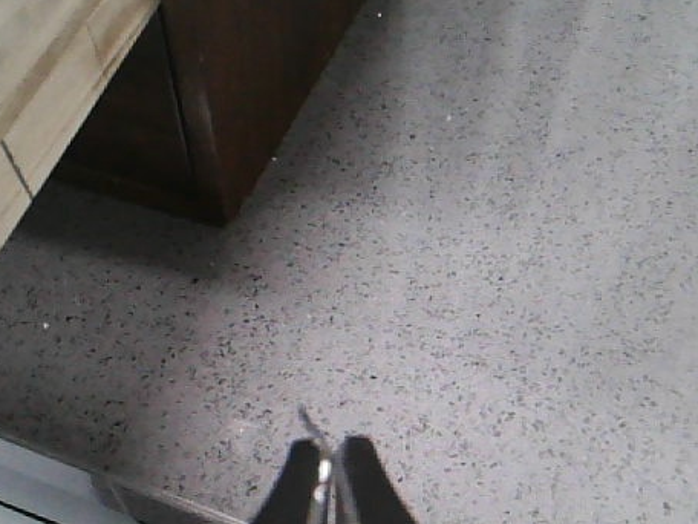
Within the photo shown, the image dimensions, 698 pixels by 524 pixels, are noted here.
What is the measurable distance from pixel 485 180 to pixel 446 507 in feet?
0.547

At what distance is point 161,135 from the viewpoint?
1.015ft

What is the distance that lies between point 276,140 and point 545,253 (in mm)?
140

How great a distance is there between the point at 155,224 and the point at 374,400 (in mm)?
133

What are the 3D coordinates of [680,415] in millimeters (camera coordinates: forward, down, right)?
(291, 59, 128)

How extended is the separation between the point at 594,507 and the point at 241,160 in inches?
7.93

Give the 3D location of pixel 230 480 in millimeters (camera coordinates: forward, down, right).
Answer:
(272, 80, -43)

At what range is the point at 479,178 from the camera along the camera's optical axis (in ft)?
1.209

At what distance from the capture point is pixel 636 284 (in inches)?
12.98

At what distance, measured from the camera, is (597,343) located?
31.0cm

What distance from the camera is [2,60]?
174mm

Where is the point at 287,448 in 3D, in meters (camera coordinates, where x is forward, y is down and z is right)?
(0.279, 0.070, -0.023)

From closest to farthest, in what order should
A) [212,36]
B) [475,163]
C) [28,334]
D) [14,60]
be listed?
1. [14,60]
2. [212,36]
3. [28,334]
4. [475,163]

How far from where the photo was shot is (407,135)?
1.269 ft

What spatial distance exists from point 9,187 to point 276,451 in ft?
0.460

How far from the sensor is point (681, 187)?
366 millimetres

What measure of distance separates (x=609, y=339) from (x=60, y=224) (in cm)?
24.8

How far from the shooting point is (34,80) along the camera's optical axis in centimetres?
18.9

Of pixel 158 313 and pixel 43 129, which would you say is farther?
pixel 158 313

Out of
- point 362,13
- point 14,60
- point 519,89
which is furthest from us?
point 362,13

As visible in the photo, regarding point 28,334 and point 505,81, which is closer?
point 28,334

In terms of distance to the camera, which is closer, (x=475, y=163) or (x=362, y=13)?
(x=475, y=163)

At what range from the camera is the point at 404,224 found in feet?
1.145
